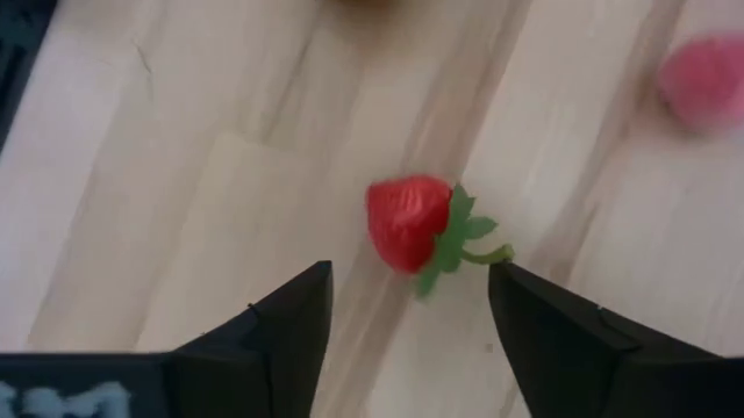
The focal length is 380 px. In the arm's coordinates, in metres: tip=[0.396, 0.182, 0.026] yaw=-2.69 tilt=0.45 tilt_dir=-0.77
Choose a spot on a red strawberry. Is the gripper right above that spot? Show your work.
Red strawberry: at (409, 223)
Going straight down, the gripper lands at: (411, 272)
Offset right in the picture ≈ -0.001 m
Offset up in the picture ≈ 0.015 m
Picture right, in the arm's axes = (cos(yaw), sin(yaw)) = (cos(-2.69), sin(-2.69)) = (-0.900, -0.436)
Picture up, in the arm's axes = (-sin(yaw), cos(yaw)) = (0.436, -0.900)
Move = offset right · picture right + offset up · picture up = -0.001 · (-0.900, -0.436) + 0.015 · (0.436, -0.900) = (0.007, -0.013) m
New position = tip + move = (0.396, 0.182) + (0.007, -0.013) = (0.403, 0.169) m
Length of the move = √(0.007² + (-0.013)²) = 0.015 m
Lined up (within 0.02 m)? 0.015 < 0.02, so yes
